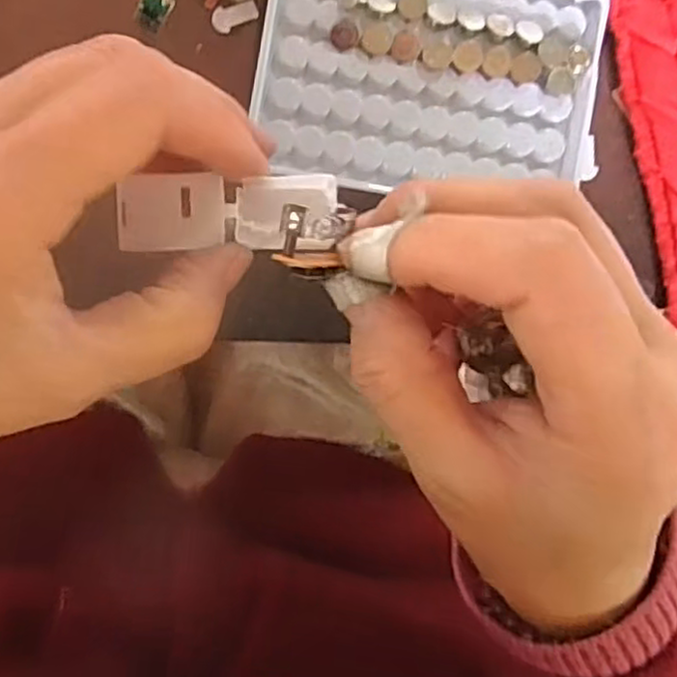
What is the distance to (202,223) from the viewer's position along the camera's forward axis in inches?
7.01

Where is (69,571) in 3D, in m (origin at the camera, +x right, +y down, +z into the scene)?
(-0.134, 0.112, 0.346)

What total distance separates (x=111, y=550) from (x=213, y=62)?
240 millimetres

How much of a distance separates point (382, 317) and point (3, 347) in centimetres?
8.3

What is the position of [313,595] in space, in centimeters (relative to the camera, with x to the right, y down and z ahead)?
(-1.5, 11.7, 34.4)

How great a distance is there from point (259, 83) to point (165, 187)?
102 millimetres

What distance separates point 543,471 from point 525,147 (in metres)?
0.161

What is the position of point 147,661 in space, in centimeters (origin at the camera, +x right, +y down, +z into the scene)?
(-8.9, 14.3, 32.6)

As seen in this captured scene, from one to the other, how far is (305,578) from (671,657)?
0.585 ft

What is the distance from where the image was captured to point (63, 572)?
0.345m

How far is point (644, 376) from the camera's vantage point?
0.488 ft

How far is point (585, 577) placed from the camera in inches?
7.08

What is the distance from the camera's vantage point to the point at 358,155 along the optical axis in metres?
0.273

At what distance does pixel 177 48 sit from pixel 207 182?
4.40 inches

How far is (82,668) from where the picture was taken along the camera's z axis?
320mm

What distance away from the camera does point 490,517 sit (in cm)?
17.5

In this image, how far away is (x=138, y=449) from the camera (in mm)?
379

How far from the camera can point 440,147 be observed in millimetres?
281
